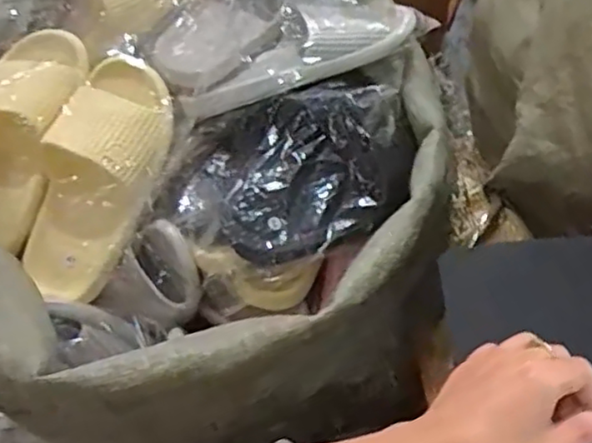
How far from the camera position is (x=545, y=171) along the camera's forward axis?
62.1cm

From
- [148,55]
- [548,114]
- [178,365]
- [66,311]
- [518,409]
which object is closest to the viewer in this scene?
[518,409]

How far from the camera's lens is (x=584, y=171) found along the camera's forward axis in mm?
589

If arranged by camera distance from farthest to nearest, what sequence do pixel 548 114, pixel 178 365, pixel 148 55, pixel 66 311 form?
1. pixel 148 55
2. pixel 66 311
3. pixel 548 114
4. pixel 178 365

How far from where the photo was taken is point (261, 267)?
66.4cm

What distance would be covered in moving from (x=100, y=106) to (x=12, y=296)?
20.5 cm

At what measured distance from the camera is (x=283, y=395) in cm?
63.2

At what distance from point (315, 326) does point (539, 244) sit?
0.192m

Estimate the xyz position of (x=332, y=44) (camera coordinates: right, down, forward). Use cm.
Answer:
(4.0, -19.7, 72.5)

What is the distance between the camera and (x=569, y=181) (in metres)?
0.611

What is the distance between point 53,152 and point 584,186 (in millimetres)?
518

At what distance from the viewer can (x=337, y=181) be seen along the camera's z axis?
686 mm

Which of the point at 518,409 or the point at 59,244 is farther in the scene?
the point at 59,244

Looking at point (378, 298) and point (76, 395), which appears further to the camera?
point (378, 298)

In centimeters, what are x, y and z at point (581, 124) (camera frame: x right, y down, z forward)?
(25.3, -8.6, 56.5)

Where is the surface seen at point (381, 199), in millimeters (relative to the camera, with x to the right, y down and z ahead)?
(90, -23, 692)

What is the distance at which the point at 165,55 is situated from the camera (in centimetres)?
75.2

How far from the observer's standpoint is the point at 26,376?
51.4 cm

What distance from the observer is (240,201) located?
0.665m

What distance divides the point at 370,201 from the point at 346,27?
0.205m

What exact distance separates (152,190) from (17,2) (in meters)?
0.288

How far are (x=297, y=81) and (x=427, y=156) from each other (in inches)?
6.36

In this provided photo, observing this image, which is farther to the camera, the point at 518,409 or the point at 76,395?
the point at 76,395
